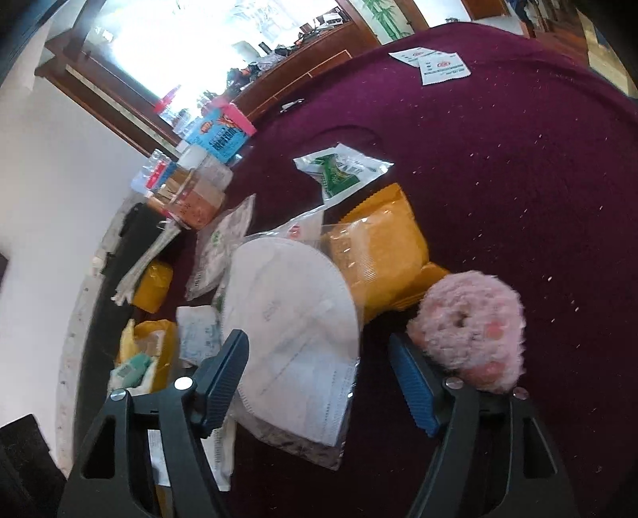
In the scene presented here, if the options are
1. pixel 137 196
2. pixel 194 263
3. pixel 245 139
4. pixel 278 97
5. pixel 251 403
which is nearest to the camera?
pixel 251 403

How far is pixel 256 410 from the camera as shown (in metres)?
0.127

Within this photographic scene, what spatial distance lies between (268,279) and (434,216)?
0.111 meters

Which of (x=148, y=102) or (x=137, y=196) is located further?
(x=137, y=196)

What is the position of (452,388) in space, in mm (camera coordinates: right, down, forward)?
(45, 40, 65)

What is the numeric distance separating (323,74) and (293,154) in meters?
0.325

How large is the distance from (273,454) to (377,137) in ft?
0.945

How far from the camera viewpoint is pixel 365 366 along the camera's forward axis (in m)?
0.124

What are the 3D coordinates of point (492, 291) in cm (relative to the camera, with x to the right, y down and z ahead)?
(6.6, 0.9, 7.5)

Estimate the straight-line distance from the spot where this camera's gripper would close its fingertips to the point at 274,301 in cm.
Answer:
3.2

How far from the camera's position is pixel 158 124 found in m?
1.097

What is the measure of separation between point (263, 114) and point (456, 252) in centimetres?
58.6

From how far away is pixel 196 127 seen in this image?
379 millimetres

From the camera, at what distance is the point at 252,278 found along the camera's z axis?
0.498 feet

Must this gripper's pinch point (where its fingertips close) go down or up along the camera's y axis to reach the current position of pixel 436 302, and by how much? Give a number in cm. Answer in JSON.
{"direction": "up", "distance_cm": 2.2}

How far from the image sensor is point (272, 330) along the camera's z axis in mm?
133

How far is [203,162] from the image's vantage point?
0.383 meters

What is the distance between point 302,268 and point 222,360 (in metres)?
0.066

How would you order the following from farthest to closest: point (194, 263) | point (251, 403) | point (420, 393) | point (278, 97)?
point (278, 97) → point (194, 263) → point (251, 403) → point (420, 393)

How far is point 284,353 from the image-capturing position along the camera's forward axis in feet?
0.414

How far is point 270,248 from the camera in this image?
0.149 metres

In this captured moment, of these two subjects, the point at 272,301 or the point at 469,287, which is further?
the point at 272,301

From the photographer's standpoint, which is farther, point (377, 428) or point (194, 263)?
point (194, 263)

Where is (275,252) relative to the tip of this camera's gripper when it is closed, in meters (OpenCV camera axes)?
(-0.027, -0.046, 0.016)

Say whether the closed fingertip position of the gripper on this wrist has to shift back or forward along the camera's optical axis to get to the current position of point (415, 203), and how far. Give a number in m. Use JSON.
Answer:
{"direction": "forward", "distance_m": 0.027}

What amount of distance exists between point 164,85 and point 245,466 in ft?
6.009

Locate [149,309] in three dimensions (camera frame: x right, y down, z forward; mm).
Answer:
(-323, 80, 383)
